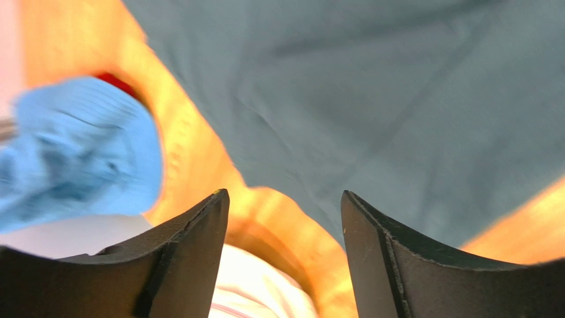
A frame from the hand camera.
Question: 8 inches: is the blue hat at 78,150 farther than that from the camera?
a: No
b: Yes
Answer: b

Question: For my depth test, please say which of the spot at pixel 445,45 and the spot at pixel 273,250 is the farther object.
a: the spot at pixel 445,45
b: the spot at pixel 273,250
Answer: b

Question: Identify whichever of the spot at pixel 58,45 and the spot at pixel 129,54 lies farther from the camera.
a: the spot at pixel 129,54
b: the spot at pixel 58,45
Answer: b

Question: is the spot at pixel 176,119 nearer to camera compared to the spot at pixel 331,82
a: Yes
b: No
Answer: b

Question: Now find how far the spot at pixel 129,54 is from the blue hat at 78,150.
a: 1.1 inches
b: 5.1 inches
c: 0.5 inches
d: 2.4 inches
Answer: b

